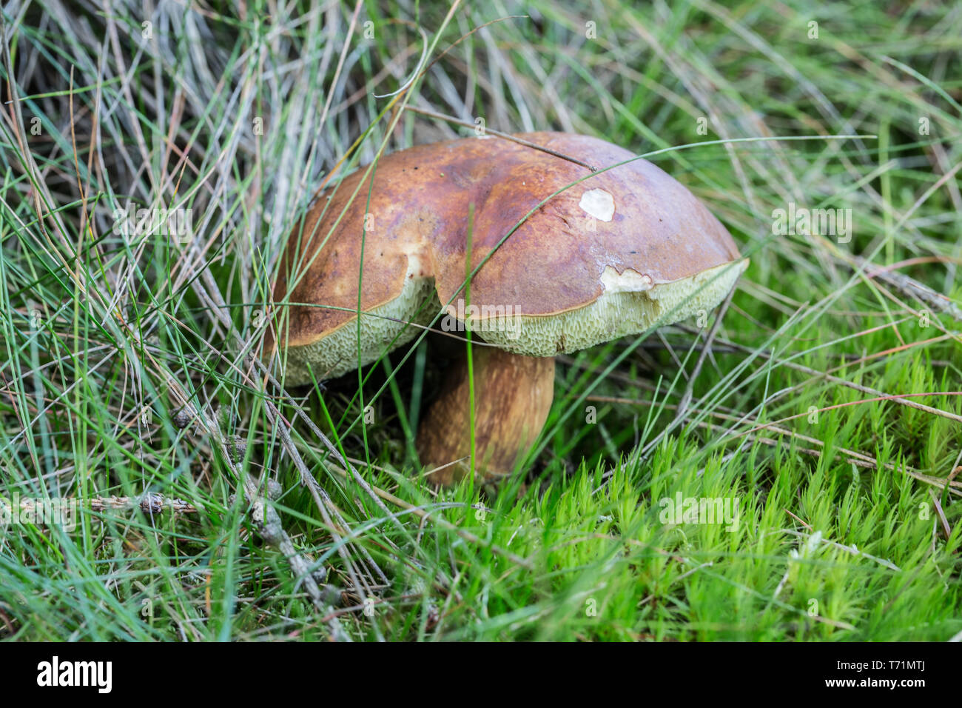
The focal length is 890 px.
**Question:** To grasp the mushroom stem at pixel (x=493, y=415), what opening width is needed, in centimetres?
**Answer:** 2.9

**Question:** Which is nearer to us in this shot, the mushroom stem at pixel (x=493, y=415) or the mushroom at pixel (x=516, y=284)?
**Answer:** mushroom

